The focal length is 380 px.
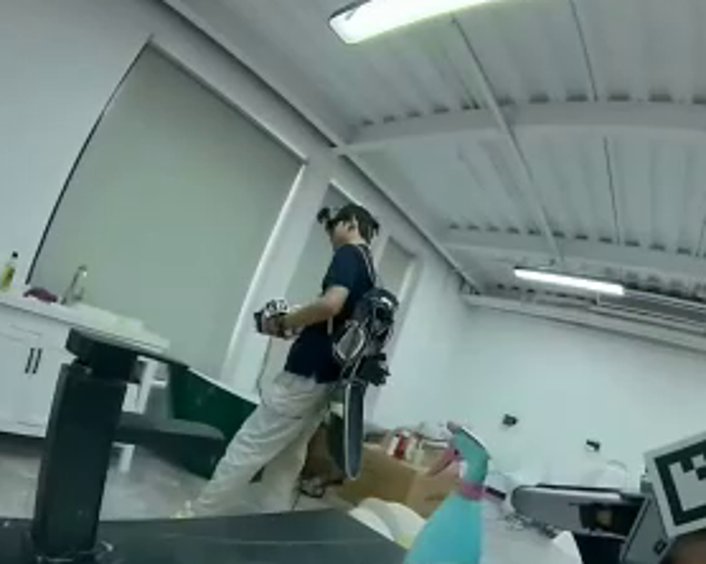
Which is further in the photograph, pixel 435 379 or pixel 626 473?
pixel 435 379

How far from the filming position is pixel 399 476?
2510 millimetres

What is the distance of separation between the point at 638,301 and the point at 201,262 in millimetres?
4257

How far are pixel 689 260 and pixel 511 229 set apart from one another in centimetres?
180.5

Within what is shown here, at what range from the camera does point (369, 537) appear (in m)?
0.47

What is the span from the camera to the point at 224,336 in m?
3.13

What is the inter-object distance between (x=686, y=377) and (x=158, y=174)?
5.32 meters

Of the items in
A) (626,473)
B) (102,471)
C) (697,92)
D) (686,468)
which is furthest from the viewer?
(626,473)

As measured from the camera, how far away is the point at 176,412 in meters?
2.33

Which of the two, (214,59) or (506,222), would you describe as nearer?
(214,59)

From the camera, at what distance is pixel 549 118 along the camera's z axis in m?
2.21

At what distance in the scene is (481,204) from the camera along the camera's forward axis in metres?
3.81

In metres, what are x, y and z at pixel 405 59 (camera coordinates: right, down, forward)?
(0.307, -1.489, 2.492)

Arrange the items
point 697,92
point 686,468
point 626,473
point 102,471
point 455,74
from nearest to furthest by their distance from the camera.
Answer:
point 686,468 < point 102,471 < point 697,92 < point 455,74 < point 626,473

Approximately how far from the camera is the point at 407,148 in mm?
3448

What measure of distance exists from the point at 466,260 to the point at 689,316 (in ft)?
8.86

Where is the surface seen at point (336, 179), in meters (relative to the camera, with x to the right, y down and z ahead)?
(-0.160, -0.967, 3.700)

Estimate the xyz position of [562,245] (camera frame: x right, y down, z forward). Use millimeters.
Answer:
(2077, -446, 3593)

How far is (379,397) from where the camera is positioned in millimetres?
4392

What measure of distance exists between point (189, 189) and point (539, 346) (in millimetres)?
4139

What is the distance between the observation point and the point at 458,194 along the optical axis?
3805 millimetres

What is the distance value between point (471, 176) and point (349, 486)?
2.88 meters

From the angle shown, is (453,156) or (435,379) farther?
(435,379)
